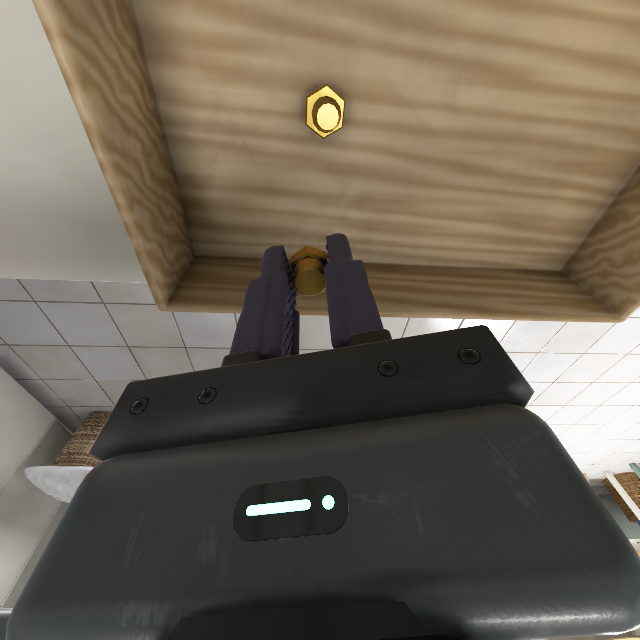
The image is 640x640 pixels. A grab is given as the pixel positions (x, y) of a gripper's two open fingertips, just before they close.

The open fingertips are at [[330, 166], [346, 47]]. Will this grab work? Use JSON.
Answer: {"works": true}

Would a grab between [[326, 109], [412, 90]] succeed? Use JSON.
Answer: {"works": false, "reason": "blocked"}

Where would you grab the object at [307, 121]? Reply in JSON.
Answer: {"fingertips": [[297, 136], [354, 82]]}

